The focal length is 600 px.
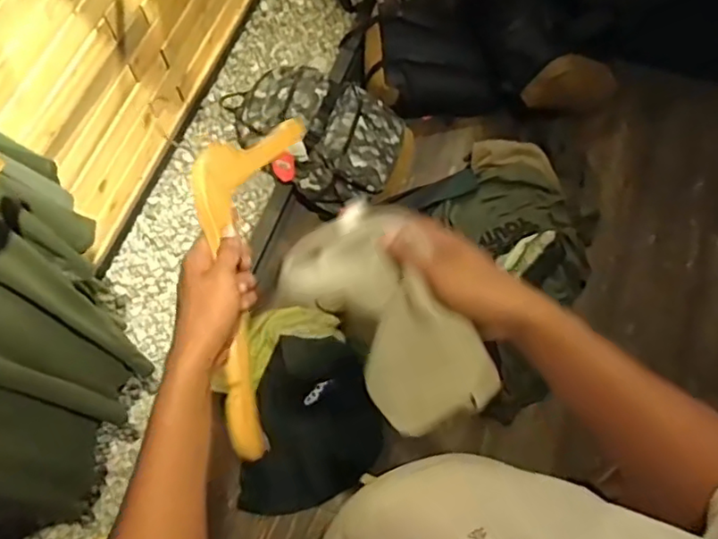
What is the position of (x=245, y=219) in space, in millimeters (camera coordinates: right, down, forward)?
(-314, -138, 1643)

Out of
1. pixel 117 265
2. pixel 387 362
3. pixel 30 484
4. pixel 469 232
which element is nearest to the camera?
pixel 387 362

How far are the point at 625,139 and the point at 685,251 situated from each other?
14.00 inches

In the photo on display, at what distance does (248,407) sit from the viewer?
0.556 meters

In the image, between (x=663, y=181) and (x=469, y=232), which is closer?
(x=469, y=232)

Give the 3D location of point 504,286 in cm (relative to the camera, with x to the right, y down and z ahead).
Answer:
(11.8, 1.4, 50.2)

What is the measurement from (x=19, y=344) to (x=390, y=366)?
0.632 meters

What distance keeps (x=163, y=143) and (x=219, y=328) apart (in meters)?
1.235

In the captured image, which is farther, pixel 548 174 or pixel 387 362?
pixel 548 174

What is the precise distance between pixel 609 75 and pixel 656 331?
711 millimetres

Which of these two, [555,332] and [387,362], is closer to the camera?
[555,332]

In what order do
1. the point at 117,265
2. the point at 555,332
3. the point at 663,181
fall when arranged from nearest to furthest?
the point at 555,332 → the point at 117,265 → the point at 663,181

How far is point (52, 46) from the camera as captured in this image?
115.4 centimetres

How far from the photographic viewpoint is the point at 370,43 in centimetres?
178.1

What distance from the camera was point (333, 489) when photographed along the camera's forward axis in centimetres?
145.0

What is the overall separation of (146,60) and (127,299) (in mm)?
609

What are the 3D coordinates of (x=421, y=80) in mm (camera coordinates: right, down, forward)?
(192, -593, 1904)

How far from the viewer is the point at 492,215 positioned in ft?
4.532

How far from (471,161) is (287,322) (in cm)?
60.6

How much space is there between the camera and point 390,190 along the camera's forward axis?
1.642m

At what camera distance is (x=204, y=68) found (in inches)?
67.33

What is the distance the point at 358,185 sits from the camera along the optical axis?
1566mm

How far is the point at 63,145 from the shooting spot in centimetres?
126.1
